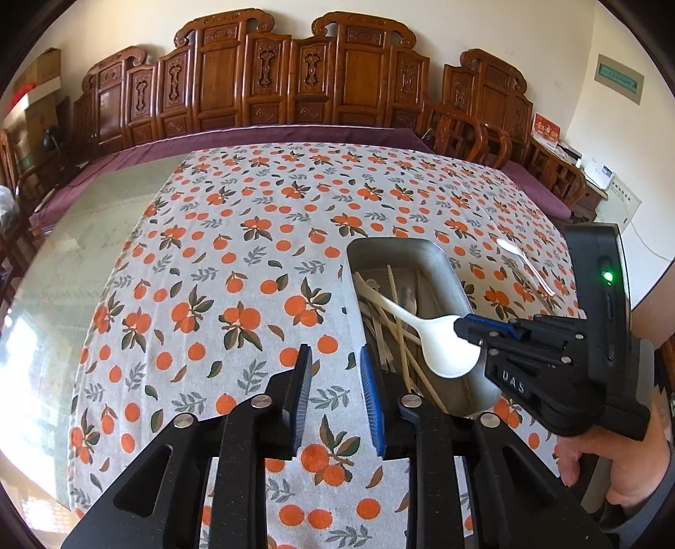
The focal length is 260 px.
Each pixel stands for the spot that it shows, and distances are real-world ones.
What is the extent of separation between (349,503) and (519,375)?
171 millimetres

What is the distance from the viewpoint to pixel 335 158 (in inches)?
21.92

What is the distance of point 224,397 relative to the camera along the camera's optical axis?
8.48 inches

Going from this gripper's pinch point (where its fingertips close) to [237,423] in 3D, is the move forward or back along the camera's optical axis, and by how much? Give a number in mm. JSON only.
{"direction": "back", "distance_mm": 64}

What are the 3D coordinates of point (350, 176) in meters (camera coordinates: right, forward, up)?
(0.027, 0.500, 0.227)

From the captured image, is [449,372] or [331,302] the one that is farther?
[331,302]

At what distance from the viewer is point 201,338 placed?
0.822 feet

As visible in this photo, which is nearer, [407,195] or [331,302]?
[331,302]

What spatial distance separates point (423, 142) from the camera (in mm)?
1052

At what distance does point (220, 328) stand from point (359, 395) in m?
0.161

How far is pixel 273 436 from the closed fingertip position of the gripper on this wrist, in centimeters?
6.5

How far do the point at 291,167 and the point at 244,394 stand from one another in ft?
1.506

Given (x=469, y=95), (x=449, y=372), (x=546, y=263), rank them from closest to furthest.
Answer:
(x=449, y=372), (x=546, y=263), (x=469, y=95)

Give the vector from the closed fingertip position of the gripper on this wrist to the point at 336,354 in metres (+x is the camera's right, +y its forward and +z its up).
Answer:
(-0.001, 0.128, -0.033)

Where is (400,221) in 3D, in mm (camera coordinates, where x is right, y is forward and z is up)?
(107, 417, 111)

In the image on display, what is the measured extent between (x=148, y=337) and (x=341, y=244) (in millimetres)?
283

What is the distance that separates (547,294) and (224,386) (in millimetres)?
508

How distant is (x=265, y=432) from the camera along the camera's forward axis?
70 millimetres

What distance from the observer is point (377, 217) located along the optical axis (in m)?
0.416

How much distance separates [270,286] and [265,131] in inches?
38.98

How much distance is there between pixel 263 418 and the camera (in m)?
0.073

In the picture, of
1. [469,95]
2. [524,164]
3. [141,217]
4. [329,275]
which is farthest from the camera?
[524,164]

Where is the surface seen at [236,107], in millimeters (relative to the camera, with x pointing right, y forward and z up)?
(-495, 978, 878)

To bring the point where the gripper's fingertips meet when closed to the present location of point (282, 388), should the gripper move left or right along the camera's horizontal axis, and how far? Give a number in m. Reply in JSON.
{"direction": "left", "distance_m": 0.020}

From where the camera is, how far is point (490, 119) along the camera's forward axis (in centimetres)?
110.1

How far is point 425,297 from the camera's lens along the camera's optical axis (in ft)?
1.036

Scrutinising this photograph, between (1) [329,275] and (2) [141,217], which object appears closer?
(1) [329,275]
